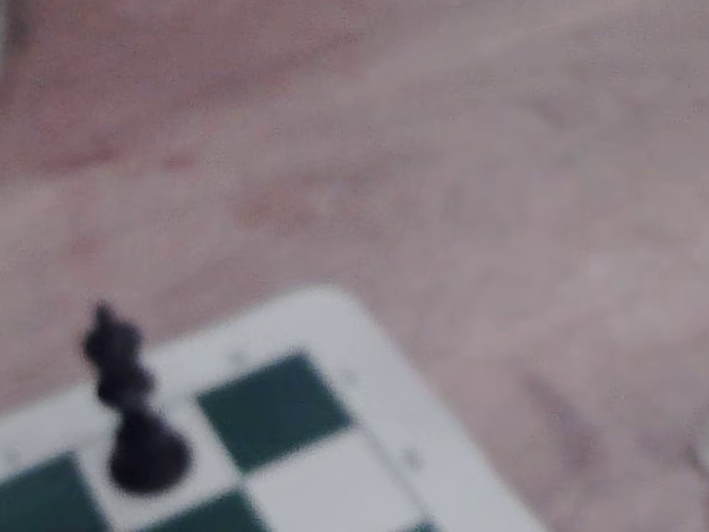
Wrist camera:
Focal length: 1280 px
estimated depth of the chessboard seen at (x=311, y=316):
36.6 cm
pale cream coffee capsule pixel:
pale cream coffee capsule not visible
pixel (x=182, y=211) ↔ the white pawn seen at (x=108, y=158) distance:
no white pawn in this image
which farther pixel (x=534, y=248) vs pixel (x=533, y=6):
pixel (x=533, y=6)
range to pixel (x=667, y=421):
33.3 cm
